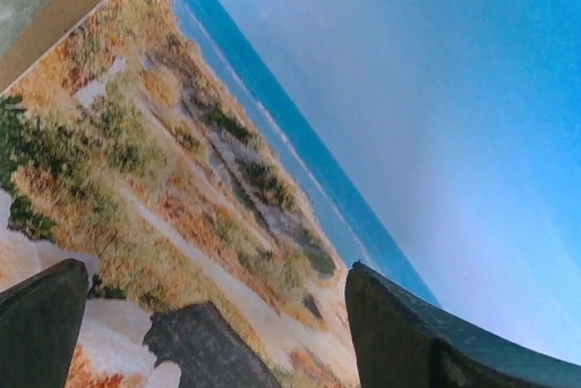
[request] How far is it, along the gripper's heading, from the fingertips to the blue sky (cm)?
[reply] 6.6 cm
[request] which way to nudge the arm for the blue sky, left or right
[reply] Right
